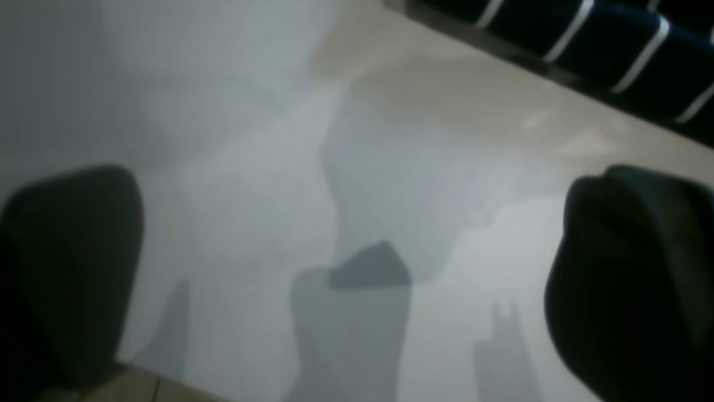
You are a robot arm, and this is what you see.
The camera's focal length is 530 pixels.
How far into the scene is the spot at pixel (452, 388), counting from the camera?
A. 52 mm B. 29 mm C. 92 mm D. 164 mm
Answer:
D
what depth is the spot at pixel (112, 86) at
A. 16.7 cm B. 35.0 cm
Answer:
A
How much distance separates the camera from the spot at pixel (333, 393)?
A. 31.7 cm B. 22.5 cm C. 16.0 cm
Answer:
C
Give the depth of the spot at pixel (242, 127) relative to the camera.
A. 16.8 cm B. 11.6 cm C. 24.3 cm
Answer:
A
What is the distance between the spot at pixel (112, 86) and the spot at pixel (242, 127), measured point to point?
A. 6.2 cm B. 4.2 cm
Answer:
B
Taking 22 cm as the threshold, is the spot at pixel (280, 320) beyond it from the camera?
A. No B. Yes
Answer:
A
